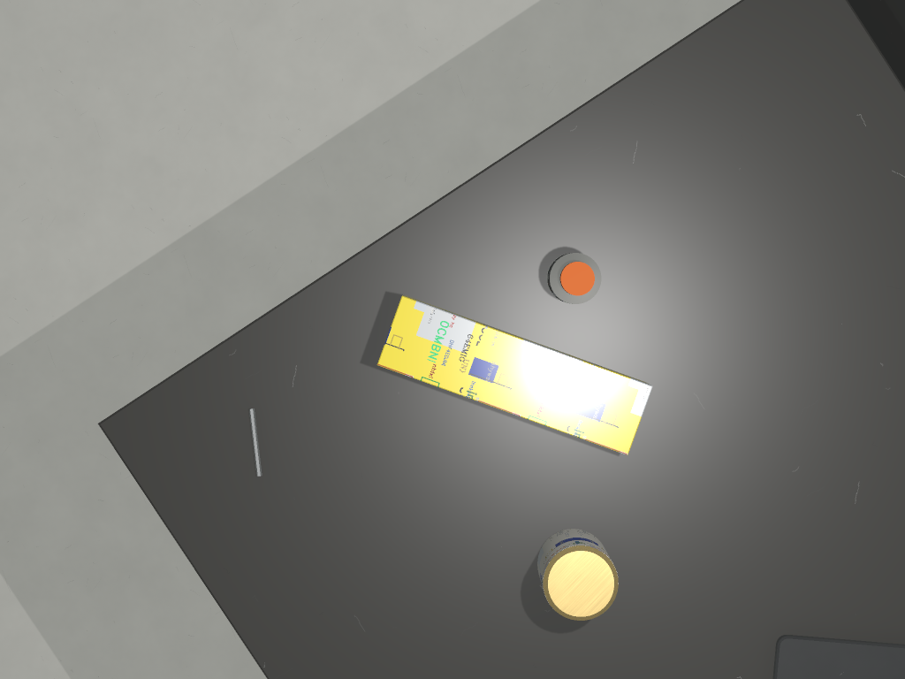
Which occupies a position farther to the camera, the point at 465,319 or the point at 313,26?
the point at 313,26

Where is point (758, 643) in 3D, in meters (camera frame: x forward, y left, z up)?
(1.881, -0.286, -0.283)

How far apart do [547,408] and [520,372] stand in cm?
4.0

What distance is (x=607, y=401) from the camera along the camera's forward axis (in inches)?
71.17

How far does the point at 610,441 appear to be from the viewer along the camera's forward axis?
1.809 m

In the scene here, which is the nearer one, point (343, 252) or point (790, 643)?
point (790, 643)

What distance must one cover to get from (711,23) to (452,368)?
0.401 m

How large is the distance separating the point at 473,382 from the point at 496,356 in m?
0.031

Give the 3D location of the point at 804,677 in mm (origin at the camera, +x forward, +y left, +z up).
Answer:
(1870, -327, -314)

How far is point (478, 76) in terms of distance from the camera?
2570 millimetres

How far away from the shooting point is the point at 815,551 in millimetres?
1878

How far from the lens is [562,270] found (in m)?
1.776

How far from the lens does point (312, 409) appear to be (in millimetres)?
1873

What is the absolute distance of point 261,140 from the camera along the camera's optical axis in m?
2.573

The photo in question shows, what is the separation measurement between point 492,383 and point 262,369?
0.223 metres

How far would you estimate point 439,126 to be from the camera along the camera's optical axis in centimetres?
257.3
